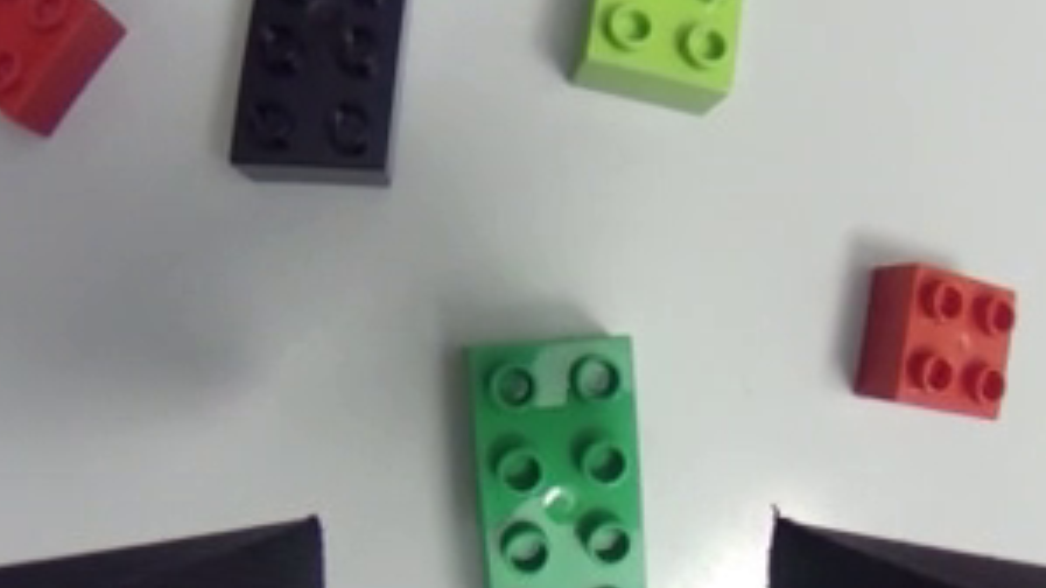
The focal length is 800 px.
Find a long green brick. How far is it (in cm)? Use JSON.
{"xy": [561, 488], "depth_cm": 15.1}
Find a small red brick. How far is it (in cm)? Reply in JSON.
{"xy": [939, 337], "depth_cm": 16.4}
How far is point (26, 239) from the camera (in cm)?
15.2
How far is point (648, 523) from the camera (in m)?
0.173
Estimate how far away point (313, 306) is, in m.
0.162
